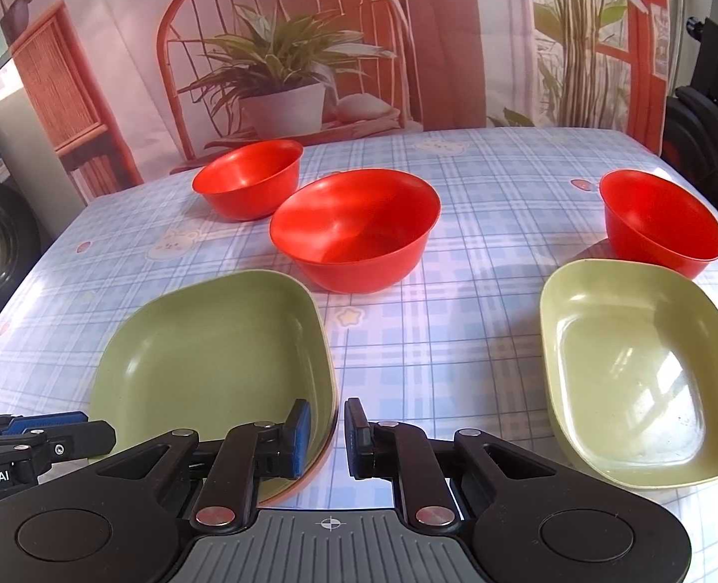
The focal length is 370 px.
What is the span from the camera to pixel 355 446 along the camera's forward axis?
0.094 metres

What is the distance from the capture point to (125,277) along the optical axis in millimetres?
343

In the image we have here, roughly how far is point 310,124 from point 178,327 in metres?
0.498

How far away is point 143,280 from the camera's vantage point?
1.092ft

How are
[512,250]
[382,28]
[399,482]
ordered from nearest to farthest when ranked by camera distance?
[399,482], [512,250], [382,28]

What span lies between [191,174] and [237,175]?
0.567ft

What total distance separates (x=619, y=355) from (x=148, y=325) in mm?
288

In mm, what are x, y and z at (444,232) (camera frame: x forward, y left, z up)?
(306, -72, 50)

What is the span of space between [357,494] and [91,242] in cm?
49.1

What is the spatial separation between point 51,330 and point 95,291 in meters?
0.069

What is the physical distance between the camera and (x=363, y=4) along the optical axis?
0.445m

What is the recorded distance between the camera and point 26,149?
90.0 cm

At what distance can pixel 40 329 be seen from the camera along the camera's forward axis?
310 mm

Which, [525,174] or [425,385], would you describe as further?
[525,174]

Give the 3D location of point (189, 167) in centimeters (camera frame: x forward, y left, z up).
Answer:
(65.4, 32.5, 25.1)

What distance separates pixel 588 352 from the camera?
0.196 meters

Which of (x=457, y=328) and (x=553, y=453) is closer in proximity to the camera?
(x=553, y=453)

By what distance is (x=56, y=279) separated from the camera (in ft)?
1.252

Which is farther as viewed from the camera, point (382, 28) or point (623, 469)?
point (382, 28)

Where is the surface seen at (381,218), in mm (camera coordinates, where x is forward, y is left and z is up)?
(305, -19, 60)

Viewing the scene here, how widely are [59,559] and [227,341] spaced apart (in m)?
0.170

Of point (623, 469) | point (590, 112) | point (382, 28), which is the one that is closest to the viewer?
point (623, 469)

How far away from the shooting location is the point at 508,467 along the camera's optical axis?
74mm
